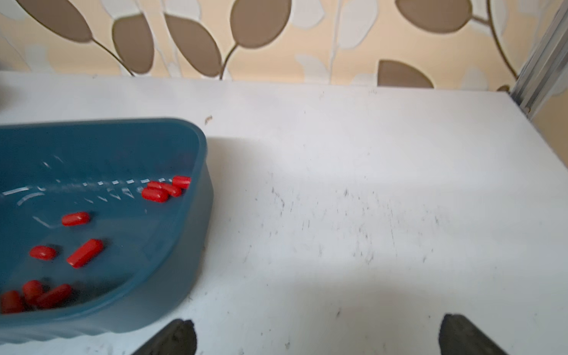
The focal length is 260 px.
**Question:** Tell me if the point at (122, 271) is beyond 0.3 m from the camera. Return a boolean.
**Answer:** False

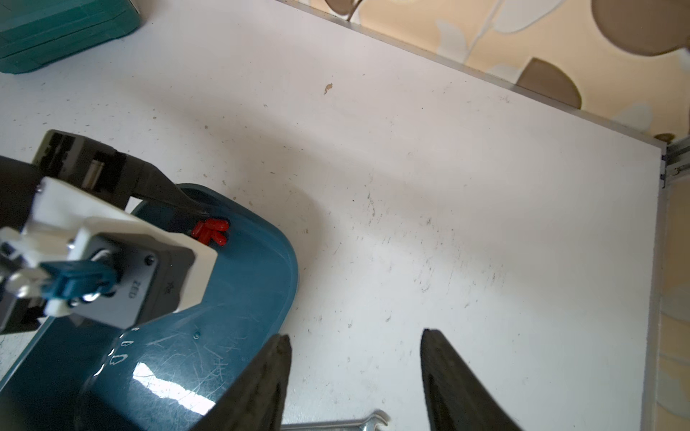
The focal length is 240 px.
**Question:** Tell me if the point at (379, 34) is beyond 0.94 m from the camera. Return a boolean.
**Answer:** False

